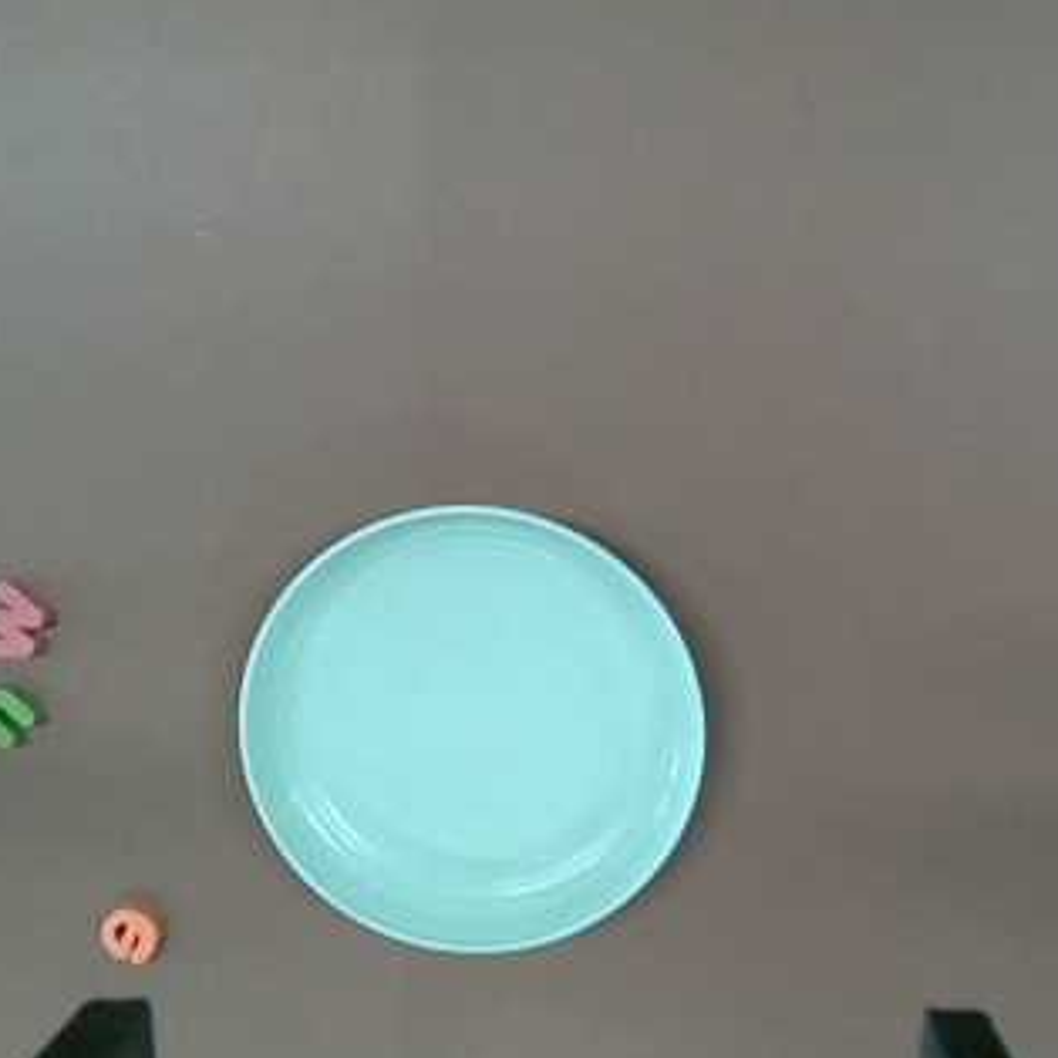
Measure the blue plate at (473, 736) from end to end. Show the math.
True size ≈ 19.8 cm
Opposite edges: (240, 729), (702, 729)
Apparent size = 702 − 240 = 462 px
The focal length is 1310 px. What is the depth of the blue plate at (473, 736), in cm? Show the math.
Distance = focal length × true size ÷ apparent size = 1310 × 19.8 ÷ 462 = 56.1 cm
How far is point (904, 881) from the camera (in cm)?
58.6
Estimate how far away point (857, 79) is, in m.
0.525
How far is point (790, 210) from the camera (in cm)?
53.6
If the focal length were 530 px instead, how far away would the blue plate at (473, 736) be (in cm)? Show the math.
Distance = focal length × true size ÷ apparent size = 530 × 19.8 ÷ 462 = 22.7 cm
